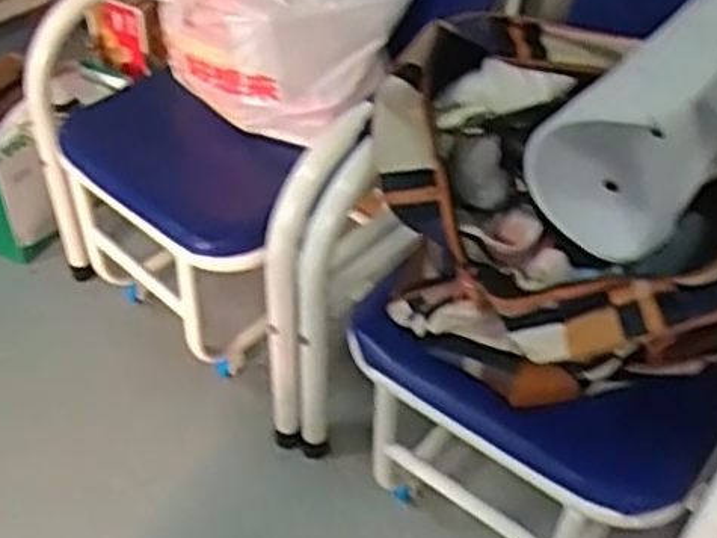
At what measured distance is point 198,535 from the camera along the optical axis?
1.266m

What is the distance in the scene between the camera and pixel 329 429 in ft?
4.427

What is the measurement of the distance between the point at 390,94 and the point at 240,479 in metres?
0.659

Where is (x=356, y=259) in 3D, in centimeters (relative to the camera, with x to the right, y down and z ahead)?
(-0.2, -1.3, 120.3)

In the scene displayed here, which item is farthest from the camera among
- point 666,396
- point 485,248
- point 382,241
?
point 382,241

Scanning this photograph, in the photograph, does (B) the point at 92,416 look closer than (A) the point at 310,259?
No

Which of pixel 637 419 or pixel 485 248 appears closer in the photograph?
pixel 485 248

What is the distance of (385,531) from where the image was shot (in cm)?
125.9

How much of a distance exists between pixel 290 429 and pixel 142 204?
393 millimetres

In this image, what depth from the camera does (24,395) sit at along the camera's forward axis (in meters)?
1.671

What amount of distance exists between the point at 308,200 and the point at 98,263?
487 mm

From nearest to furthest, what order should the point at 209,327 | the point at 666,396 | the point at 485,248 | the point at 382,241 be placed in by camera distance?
1. the point at 485,248
2. the point at 666,396
3. the point at 382,241
4. the point at 209,327

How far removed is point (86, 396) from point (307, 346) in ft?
2.128

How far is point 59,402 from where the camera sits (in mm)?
1666

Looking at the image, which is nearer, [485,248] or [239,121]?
[485,248]

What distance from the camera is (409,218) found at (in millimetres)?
918

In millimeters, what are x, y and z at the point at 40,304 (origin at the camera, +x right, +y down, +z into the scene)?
(-580, 65, 1608)

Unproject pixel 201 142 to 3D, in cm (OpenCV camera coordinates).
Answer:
(-22.8, -18.3, 128.4)

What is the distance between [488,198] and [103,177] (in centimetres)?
59.5

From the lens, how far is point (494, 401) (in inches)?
40.09

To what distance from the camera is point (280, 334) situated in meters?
1.176

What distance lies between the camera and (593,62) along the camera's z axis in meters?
1.019

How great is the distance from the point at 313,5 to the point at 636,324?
0.597m
